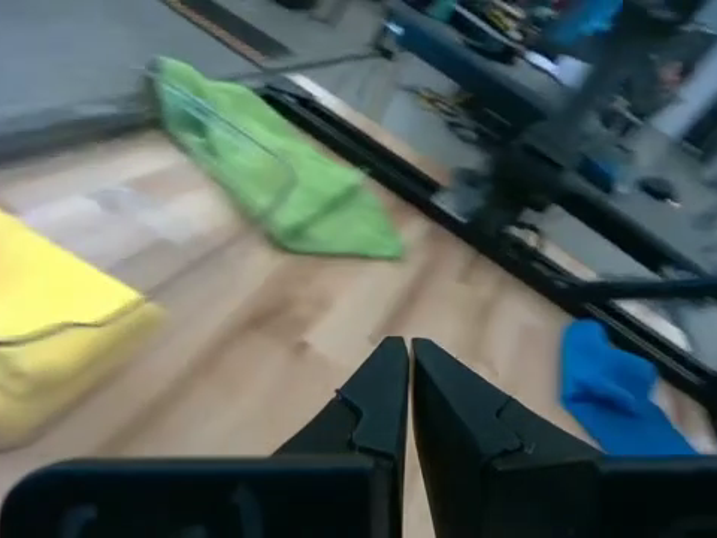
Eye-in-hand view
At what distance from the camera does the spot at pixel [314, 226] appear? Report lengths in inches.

20.3 inches

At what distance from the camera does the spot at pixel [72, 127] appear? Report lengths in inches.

17.4 inches

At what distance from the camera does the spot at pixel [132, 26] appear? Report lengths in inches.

106.4 inches

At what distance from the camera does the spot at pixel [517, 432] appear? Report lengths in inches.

2.5 inches

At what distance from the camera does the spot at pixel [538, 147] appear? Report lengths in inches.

22.5 inches

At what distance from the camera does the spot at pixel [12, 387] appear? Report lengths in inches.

9.2 inches

